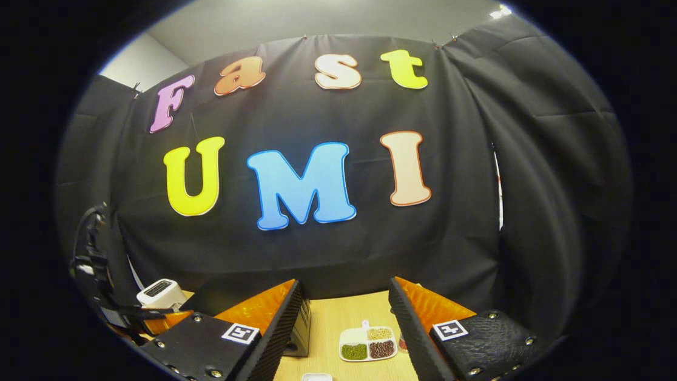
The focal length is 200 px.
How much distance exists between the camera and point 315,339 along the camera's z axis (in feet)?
1.29

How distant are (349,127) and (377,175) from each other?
20.4 cm

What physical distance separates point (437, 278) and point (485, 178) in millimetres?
475

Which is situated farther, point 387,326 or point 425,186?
point 425,186

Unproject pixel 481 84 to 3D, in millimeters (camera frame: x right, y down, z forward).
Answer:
(600, -529, 526)

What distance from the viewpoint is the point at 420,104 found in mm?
633

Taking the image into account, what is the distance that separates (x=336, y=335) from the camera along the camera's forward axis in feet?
1.34

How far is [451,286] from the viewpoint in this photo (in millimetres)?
581

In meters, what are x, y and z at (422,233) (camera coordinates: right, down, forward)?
(0.299, 0.170, 0.628)

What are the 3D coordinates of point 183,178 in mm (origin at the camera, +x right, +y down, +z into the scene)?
(-574, -60, 547)

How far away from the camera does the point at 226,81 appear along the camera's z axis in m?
0.56

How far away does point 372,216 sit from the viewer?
619mm

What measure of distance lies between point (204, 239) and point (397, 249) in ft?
2.30

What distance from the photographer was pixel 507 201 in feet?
1.68

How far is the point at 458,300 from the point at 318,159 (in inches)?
32.33

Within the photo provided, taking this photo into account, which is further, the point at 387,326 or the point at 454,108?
the point at 454,108

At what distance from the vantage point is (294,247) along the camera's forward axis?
1.965 ft

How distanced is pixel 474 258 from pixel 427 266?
205 millimetres

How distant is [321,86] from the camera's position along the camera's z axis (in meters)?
0.61

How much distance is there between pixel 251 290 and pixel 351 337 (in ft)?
1.37
